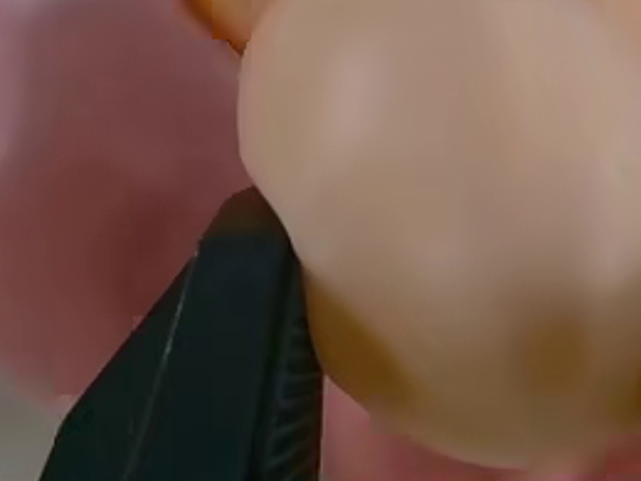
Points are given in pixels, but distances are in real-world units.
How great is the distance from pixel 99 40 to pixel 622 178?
0.067 meters

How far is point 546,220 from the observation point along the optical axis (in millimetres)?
71

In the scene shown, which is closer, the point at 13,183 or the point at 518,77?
the point at 518,77

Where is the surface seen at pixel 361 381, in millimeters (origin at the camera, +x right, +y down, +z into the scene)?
(3, 11, 78)

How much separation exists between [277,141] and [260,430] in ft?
0.081

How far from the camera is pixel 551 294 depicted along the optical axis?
7.2cm

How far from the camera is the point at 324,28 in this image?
0.257 ft

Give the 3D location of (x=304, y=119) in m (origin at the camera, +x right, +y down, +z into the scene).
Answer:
(-0.001, -0.010, 0.077)

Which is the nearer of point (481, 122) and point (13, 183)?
point (481, 122)

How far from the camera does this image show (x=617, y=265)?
72mm

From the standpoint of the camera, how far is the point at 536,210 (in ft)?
0.233

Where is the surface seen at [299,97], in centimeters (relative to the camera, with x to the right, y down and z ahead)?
(-0.2, -1.2, 7.8)

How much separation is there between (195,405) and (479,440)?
2.3cm

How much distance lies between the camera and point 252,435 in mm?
64

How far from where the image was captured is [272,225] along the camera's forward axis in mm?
78

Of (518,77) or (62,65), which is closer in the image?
(518,77)

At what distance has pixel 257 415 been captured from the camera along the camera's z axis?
0.212ft

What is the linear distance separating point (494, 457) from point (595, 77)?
0.031 meters

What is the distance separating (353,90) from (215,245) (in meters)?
0.016

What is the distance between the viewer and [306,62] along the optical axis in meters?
0.078
